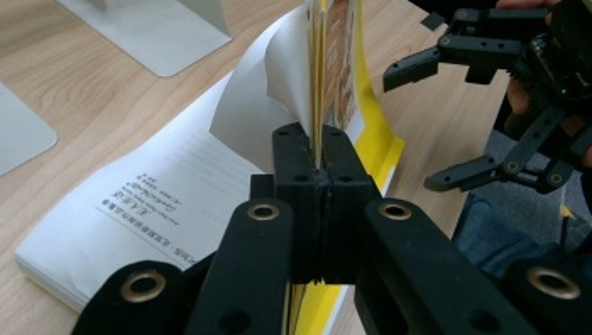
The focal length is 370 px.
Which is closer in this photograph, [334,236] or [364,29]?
[334,236]

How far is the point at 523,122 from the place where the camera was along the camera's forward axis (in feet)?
0.783

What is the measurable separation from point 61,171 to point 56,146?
20 millimetres

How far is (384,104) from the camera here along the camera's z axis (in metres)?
0.344

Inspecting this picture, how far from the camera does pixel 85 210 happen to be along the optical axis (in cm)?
20.4

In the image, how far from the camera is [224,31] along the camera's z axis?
1.078 ft

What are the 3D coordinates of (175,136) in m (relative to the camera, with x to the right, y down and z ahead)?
(-0.084, -0.022, 0.252)

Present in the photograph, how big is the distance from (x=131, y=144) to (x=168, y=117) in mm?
35

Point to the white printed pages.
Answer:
[151,207]

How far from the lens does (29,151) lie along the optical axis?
214 mm

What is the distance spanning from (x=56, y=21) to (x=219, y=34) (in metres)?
0.129

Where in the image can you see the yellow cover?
(340,38)

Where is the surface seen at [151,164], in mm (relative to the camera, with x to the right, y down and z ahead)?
(-94, -2, 234)

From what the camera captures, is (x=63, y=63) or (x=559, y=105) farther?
(x=63, y=63)

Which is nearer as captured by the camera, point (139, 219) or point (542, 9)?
point (139, 219)

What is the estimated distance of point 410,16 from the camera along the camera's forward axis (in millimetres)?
463

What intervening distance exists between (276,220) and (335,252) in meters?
0.022

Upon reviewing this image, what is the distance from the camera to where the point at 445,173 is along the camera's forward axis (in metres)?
0.225

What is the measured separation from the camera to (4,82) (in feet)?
0.772
